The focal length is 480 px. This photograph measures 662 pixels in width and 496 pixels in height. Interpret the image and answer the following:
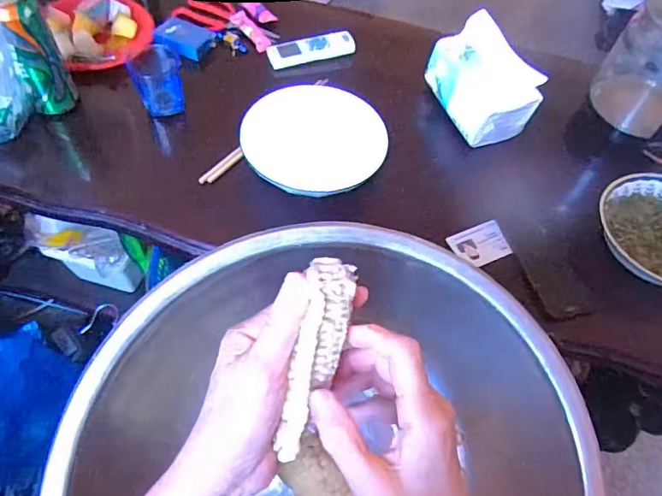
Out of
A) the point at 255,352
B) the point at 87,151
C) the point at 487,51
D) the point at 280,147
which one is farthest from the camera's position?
the point at 87,151

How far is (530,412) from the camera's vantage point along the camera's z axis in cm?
38.3

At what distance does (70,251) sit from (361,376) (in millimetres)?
704

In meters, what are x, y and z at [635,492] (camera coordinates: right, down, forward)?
(0.551, 0.442, 0.865)

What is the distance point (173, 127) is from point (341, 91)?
10.95 inches

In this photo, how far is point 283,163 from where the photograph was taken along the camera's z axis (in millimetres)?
642

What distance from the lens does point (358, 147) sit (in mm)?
668

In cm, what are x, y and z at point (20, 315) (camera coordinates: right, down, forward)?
(-61.7, 13.4, 95.2)

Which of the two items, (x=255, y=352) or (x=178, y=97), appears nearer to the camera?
(x=255, y=352)

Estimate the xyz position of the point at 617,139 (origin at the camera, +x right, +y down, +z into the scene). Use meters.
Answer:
(0.451, -0.171, 0.754)

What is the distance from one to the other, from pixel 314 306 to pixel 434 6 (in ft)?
7.124

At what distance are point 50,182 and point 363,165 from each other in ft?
1.654

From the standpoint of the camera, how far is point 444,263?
377mm

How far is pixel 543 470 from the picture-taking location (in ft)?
1.226

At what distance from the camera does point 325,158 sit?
65.8 centimetres

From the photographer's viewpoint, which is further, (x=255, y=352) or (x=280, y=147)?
(x=280, y=147)

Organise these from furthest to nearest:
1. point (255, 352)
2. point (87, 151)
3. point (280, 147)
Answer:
point (87, 151)
point (280, 147)
point (255, 352)

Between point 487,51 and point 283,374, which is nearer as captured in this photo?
point 283,374

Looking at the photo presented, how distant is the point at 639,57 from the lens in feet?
2.146

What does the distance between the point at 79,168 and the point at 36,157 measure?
71mm

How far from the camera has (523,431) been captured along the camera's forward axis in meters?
0.390

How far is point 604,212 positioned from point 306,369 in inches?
20.23

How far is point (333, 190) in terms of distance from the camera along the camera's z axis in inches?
25.02
